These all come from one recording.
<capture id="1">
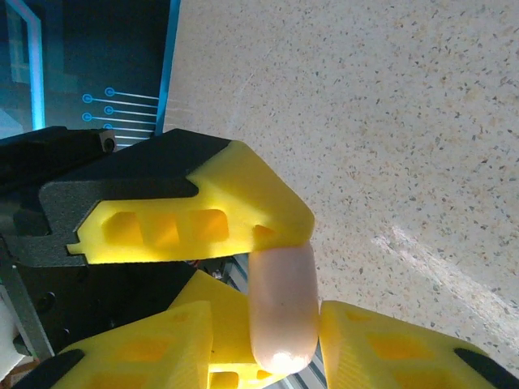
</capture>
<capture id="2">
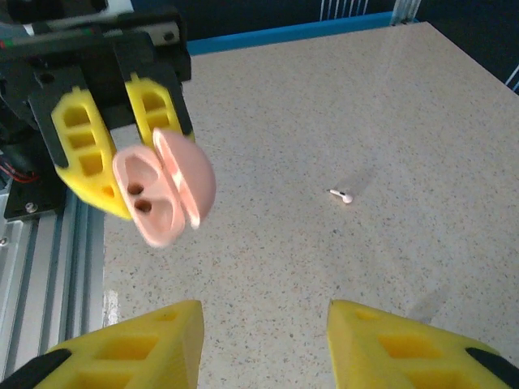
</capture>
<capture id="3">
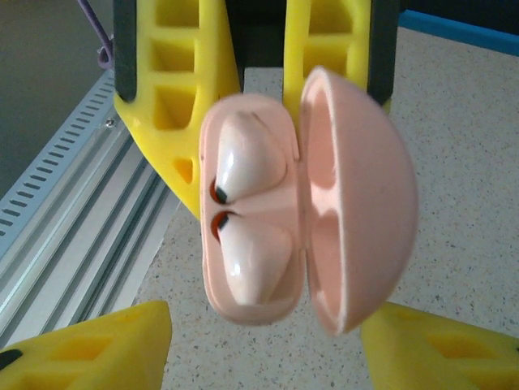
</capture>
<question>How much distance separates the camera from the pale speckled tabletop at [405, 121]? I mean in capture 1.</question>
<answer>roughly 8.6 inches</answer>
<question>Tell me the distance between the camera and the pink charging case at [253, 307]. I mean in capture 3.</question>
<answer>roughly 2.4 inches</answer>
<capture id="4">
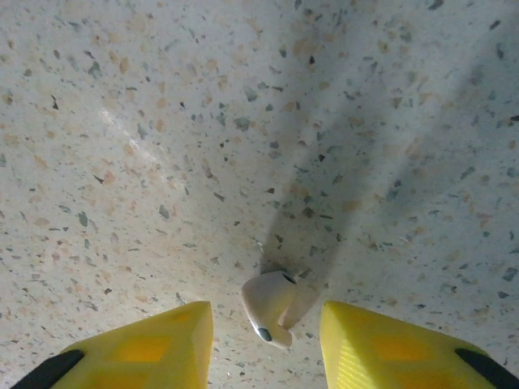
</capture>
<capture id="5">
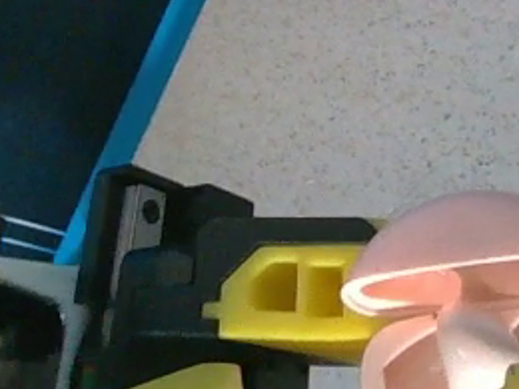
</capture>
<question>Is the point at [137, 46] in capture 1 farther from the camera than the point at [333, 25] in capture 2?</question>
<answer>no</answer>
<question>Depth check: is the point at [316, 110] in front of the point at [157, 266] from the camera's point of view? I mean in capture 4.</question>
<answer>yes</answer>
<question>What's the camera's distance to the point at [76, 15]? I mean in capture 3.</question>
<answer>roughly 18.9 inches</answer>
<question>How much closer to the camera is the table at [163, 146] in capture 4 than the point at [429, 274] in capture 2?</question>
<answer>11.0 inches</answer>
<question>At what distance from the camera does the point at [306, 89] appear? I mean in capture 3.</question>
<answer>roughly 2.5 inches</answer>
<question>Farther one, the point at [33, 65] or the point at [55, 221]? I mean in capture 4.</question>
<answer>the point at [55, 221]</answer>
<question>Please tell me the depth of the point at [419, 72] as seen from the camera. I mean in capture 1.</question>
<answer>roughly 8.3 inches</answer>
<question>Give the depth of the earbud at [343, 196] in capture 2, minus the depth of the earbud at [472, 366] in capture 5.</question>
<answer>11.2 inches</answer>
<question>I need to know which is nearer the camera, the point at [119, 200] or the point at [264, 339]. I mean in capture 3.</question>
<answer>the point at [264, 339]</answer>
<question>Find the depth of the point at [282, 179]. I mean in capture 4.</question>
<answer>roughly 3.2 inches</answer>
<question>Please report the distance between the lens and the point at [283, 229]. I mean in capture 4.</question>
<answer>roughly 3.5 inches</answer>
